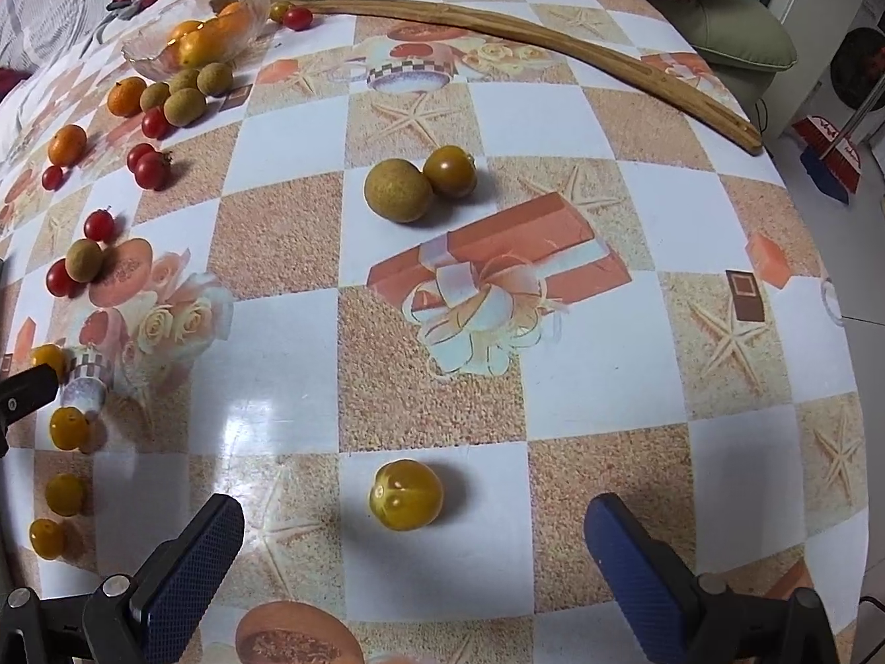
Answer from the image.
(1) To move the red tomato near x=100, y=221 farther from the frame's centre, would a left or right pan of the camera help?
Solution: Right
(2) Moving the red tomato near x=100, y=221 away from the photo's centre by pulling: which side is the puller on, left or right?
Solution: Left
